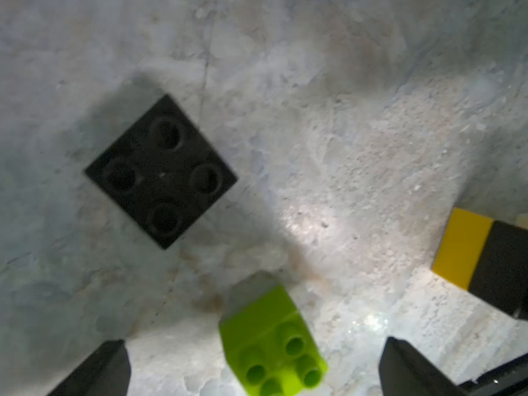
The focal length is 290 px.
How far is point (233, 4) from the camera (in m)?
0.098
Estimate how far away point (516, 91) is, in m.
0.134
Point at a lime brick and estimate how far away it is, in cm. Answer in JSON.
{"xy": [276, 363], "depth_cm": 10.6}
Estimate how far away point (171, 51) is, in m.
0.096
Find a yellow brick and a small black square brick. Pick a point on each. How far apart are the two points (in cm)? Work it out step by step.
Yellow brick: at (468, 226), depth ≈ 13.0 cm
Small black square brick: at (162, 173), depth ≈ 8.3 cm
Gap across the image ≈ 12.5 cm
Depth gap = 13.0 - 8.3 = 4.7 cm
Total distance = √(gap across the image² + depth gap²) = √(12.5² + 4.7²) = 13.4 cm
